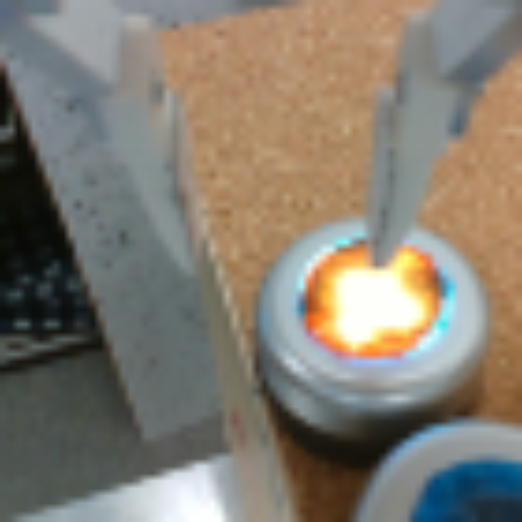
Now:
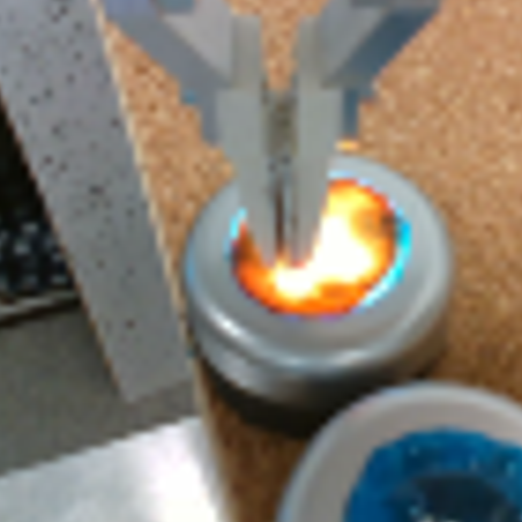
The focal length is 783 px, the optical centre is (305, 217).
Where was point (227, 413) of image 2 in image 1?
[294, 447]
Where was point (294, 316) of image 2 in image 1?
[355, 360]
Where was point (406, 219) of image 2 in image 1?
[449, 276]
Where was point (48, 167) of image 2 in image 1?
[77, 212]
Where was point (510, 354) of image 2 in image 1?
out of view
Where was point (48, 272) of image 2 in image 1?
[71, 312]
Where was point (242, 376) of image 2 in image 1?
[309, 413]
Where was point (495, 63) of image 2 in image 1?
[517, 133]
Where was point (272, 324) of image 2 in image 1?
[338, 369]
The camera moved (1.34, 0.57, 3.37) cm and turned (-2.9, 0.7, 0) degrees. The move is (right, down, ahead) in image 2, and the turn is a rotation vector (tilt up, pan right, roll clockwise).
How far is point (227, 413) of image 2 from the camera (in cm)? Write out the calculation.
Same point in image 1: (294, 447)
Lens distortion: small
Corrected for the turn = (294, 447) rotated by (2.9, -0.7, 0) degrees = (285, 405)
Shift in x = 285 - 227 = 58 px
Pixels from centre = 285 - 305 = -20 px
Depth = (focal length · move right - pixels from centre · move ahead) / shift = (783 · 1.34 - (-20) · 3.37) / 58 = (1049.22 - (-67.4)) / 58 = 1116.62 / 58 = 19.3 cm
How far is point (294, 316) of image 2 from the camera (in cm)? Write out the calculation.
Same point in image 1: (355, 360)
Lens distortion: small
Corrected for the turn = (355, 360) rotated by (2.9, -0.7, 0) degrees = (345, 319)
Shift in x = 345 - 294 = 51 px
Pixels from centre = 345 - 305 = 40 px
Depth = (focal length · move right - pixels from centre · move ahead) / shift = (783 · 1.34 - 40 · 3.37) / 51 = (1049.22 - 134.8) / 51 = 914.42 / 51 = 17.9 cm
